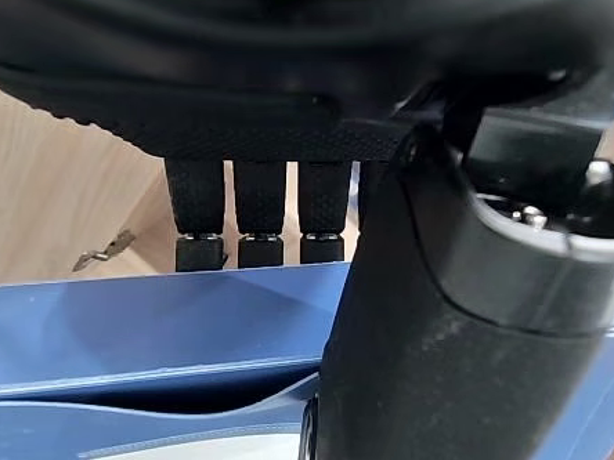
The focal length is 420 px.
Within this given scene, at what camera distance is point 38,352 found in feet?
0.33

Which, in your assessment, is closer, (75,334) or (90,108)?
(90,108)

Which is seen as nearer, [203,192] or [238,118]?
[238,118]

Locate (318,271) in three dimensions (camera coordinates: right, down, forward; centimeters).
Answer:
(0.3, 1.2, 12.5)

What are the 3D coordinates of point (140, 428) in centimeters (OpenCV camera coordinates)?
(-4.1, 4.9, 10.1)

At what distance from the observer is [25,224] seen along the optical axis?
403 mm

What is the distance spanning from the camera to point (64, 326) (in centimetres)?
10.5

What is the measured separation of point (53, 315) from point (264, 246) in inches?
2.69

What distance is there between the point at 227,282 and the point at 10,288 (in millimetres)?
61

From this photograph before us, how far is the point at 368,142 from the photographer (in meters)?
0.10

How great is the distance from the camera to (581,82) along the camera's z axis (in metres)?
0.05

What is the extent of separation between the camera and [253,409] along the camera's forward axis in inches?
3.81

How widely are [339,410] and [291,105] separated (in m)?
0.05

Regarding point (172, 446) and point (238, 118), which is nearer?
point (238, 118)

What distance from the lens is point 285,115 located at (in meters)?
0.07

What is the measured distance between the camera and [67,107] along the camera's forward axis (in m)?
0.07

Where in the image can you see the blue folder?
(44, 437)

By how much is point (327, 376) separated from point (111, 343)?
0.06 m
